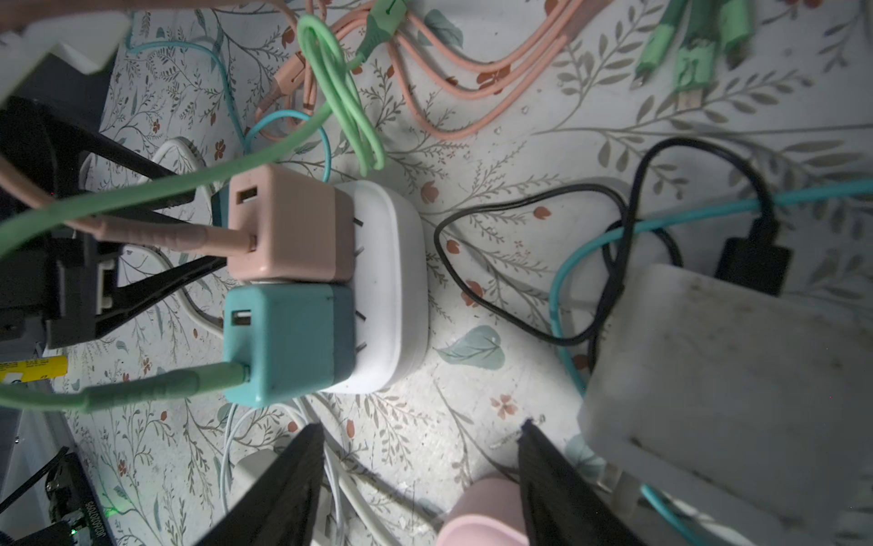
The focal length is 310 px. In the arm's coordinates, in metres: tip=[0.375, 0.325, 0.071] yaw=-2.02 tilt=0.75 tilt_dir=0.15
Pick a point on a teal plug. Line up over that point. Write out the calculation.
Teal plug: pixel (289, 325)
Where the gripper would land: (475, 394)
Offset right in the picture ≈ -0.048 m
Offset up in the picture ≈ 0.033 m
Picture right, in the arm's axes = (cos(yaw), sin(yaw)) = (cos(-2.02), sin(-2.02)) = (-0.434, -0.901)
Picture up, in the arm's axes = (-sin(yaw), cos(yaw)) = (0.901, -0.434)
Move = offset right × picture right + offset up × picture up = -0.048 × (-0.434, -0.901) + 0.033 × (0.901, -0.434) = (0.051, 0.029) m
Goal = tip + move = (0.375, 0.325) + (0.051, 0.029) = (0.426, 0.354) m
Length of the move = √(0.051² + 0.029²) = 0.059 m
Lined up to begin with (within 0.02 m)? 0.059 ≥ 0.02, so no
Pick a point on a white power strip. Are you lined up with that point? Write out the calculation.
White power strip: pixel (389, 281)
Where the gripper would land: (475, 394)
Offset right in the picture ≈ -0.028 m
Offset up in the picture ≈ 0.050 m
Picture right, in the arm's axes = (cos(yaw), sin(yaw)) = (cos(-2.02), sin(-2.02)) = (-0.434, -0.901)
Picture up, in the arm's axes = (-sin(yaw), cos(yaw)) = (0.901, -0.434)
Move = offset right × picture right + offset up × picture up = -0.028 × (-0.434, -0.901) + 0.050 × (0.901, -0.434) = (0.057, 0.004) m
Goal = tip + move = (0.375, 0.325) + (0.057, 0.004) = (0.432, 0.329) m
Length of the move = √(0.057² + 0.004²) = 0.057 m
Lined up (within 0.02 m)? 0.057 ≥ 0.02, so no
